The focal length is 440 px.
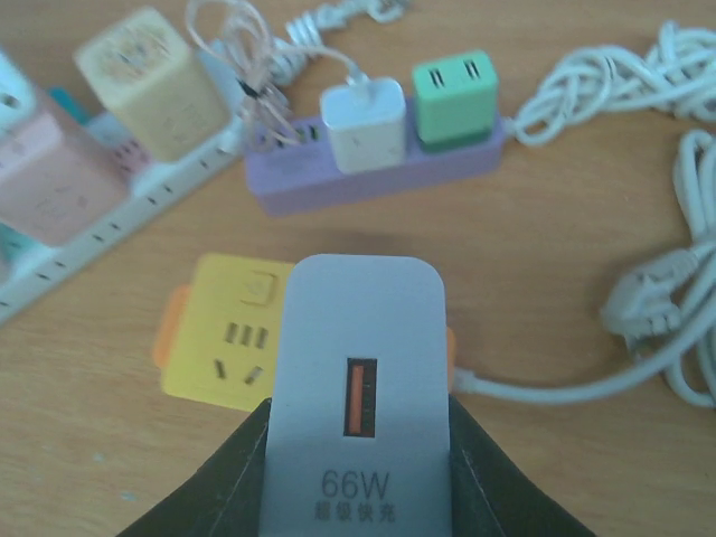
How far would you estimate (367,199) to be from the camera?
0.941 feet

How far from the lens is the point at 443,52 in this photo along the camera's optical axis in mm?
323

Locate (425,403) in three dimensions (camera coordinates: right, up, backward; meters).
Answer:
(0.011, -0.022, -0.069)

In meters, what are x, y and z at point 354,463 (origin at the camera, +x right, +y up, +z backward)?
(0.000, -0.030, -0.066)

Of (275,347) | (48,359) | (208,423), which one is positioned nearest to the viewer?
(275,347)

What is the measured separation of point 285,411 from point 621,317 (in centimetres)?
20.1

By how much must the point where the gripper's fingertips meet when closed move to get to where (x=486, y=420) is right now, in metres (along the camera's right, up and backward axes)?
(0.068, -0.047, -0.134)

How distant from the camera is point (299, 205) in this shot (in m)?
0.282

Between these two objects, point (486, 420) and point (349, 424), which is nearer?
point (349, 424)

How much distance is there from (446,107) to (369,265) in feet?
0.563

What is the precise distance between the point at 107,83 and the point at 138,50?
2.4cm

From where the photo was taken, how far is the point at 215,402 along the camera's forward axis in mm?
161

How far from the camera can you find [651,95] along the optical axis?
0.828 feet

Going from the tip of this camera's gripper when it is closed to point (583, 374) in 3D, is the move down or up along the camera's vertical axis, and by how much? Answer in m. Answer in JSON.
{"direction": "down", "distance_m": 0.024}

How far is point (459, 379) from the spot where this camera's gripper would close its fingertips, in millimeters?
144

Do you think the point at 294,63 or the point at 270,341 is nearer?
the point at 270,341

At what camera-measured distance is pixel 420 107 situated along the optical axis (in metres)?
0.224

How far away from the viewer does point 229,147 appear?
250 millimetres

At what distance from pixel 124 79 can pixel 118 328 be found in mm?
148

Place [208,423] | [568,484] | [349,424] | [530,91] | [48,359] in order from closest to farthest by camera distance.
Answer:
[349,424] → [568,484] → [208,423] → [48,359] → [530,91]

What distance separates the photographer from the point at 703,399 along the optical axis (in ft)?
0.692

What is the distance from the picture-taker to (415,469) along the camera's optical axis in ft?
0.215

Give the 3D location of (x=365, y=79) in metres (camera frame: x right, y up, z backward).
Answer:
(0.005, 0.093, -0.220)

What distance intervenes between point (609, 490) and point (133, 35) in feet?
1.127

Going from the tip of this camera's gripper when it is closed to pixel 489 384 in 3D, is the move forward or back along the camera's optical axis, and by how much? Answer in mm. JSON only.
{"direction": "forward", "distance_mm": 127}

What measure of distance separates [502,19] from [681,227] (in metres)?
0.196

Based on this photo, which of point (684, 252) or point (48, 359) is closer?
point (684, 252)
